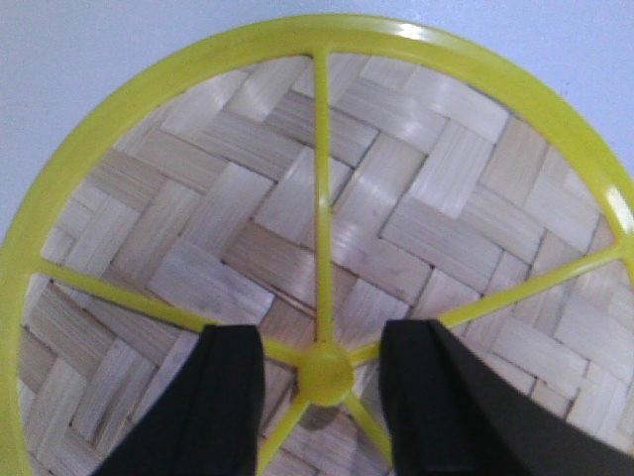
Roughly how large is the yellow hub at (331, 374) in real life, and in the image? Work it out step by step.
True size ≈ 1.4 cm
Edges: (298, 374), (353, 374)
Size in the image = 353 − 298 = 55 px
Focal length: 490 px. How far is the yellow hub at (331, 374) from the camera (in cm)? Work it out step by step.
Depth = focal length × true size / size in the image = 490 × 1.4 / 55 = 12.5 cm
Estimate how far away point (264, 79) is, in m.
0.15
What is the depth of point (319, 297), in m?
0.13
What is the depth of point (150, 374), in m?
0.12
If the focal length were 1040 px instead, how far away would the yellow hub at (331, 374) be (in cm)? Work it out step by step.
Depth = focal length × true size / size in the image = 1040 × 1.4 / 55 = 26.5 cm
